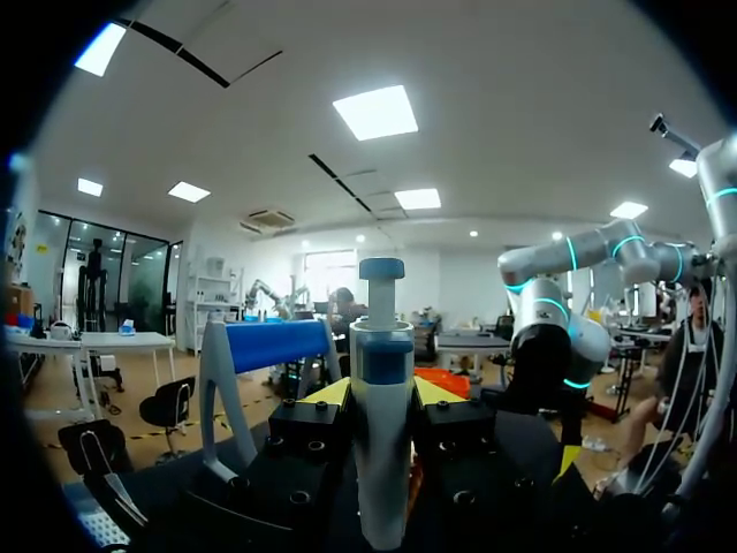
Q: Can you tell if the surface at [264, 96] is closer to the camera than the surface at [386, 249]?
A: yes
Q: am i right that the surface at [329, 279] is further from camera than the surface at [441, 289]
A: yes
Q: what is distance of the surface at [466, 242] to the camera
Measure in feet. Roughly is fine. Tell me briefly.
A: 17 feet, roughly.
